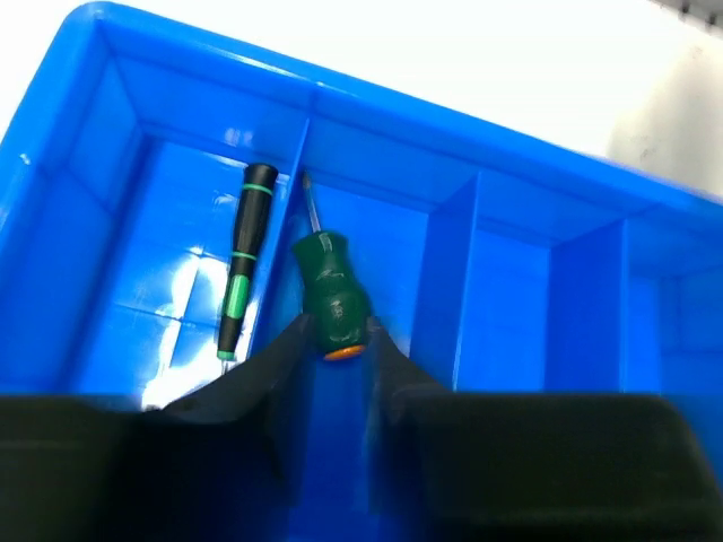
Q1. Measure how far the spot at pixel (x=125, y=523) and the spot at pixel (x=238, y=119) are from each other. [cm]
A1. About 18.1 cm.

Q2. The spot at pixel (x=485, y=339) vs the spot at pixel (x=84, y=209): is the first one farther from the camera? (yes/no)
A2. Yes.

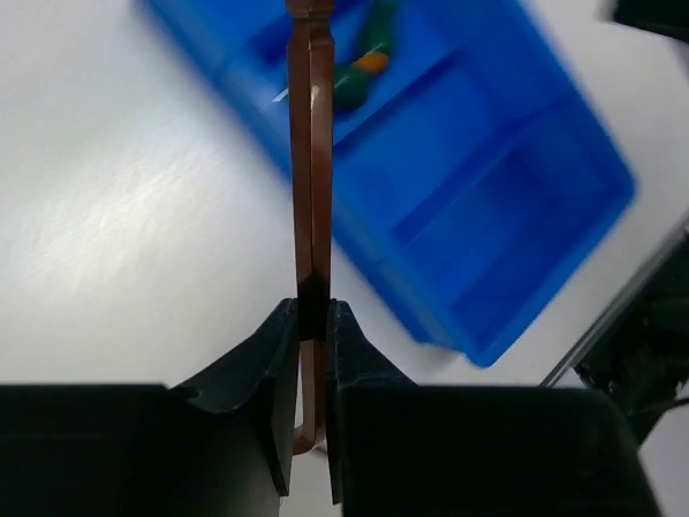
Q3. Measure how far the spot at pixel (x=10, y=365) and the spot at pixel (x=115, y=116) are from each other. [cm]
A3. About 17.3 cm.

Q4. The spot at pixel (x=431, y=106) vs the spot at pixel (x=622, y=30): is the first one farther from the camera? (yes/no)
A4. No.

